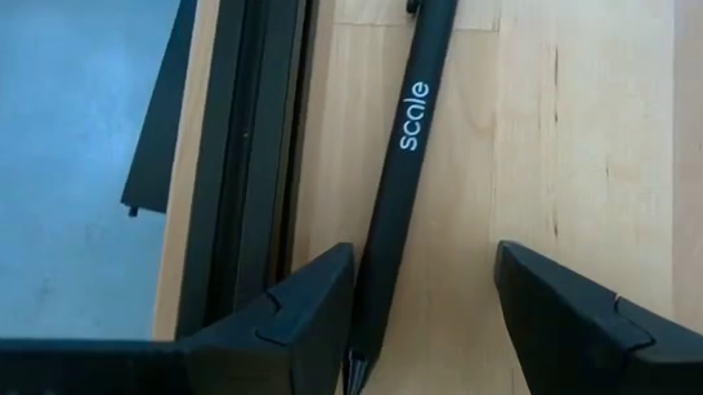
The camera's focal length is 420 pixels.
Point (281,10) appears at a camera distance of 0.099 meters.
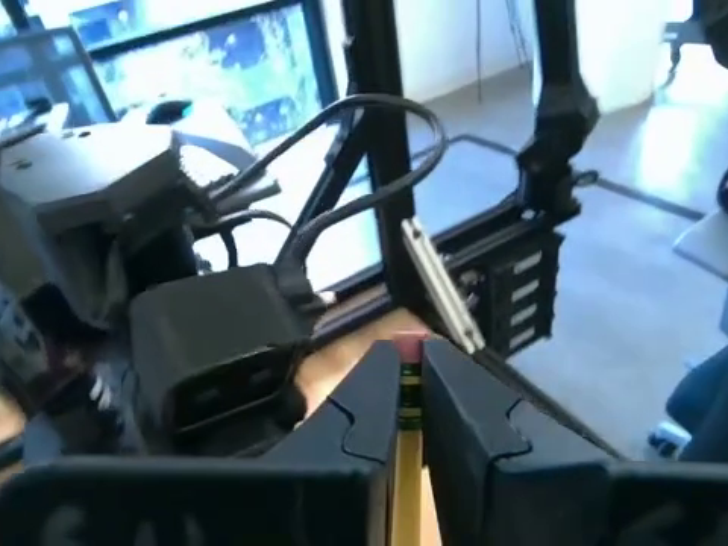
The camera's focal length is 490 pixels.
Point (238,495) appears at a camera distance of 0.035 meters.
